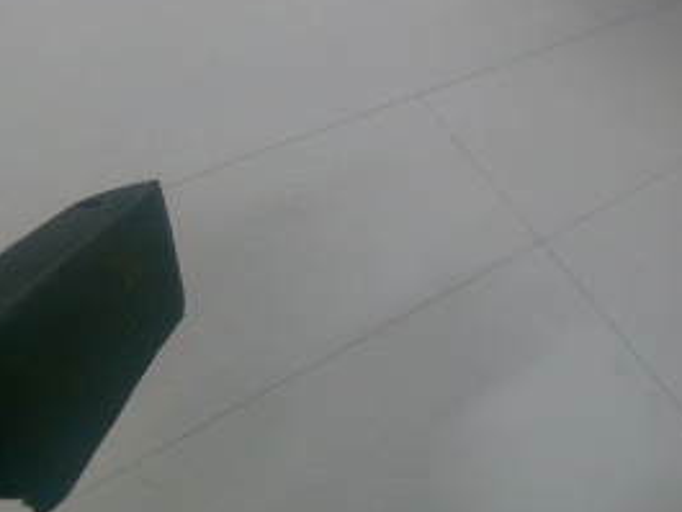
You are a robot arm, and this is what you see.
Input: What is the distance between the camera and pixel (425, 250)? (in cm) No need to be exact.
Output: 22
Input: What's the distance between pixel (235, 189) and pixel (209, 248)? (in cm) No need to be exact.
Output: 3
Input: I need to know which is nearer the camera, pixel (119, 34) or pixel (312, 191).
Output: pixel (312, 191)
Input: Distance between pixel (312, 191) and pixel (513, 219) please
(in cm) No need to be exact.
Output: 8
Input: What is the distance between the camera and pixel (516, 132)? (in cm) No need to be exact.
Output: 25
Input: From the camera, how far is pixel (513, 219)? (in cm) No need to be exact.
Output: 22
